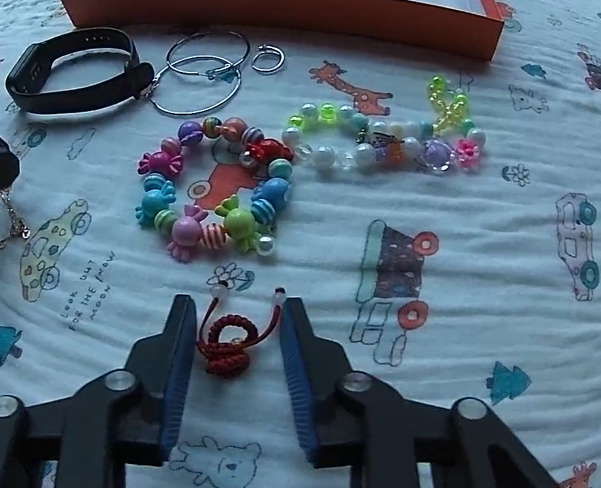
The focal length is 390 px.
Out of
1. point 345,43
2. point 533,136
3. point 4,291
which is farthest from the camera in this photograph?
point 345,43

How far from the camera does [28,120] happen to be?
0.587 ft

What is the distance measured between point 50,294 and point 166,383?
0.294ft

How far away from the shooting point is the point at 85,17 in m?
0.215

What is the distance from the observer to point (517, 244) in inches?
5.71

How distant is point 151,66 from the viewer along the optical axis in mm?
178

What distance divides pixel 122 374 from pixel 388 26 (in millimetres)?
213

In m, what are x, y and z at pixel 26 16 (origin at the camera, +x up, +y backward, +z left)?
(0.208, -0.245, 0.246)

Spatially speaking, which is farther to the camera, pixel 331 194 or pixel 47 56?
pixel 47 56

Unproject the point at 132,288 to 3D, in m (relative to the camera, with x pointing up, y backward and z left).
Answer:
(-0.018, -0.136, 0.062)

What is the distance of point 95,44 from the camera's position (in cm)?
20.1

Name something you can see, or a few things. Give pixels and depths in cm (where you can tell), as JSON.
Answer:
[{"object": "red knotted cord bracelet", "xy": [230, 339]}, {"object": "empty orange tray", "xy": [278, 8], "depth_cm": 19.6}, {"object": "small charm", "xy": [16, 221], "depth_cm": 14.8}, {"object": "pearl-bead bracelet", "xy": [385, 147]}, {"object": "candy-bead bracelet", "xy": [214, 197]}]

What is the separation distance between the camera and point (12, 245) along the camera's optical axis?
14.2 centimetres

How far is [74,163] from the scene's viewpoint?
164mm

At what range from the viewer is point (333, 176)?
0.160 metres

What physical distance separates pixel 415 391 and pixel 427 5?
7.33 inches

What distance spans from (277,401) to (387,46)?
19.2cm

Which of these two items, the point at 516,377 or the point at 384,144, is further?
the point at 384,144
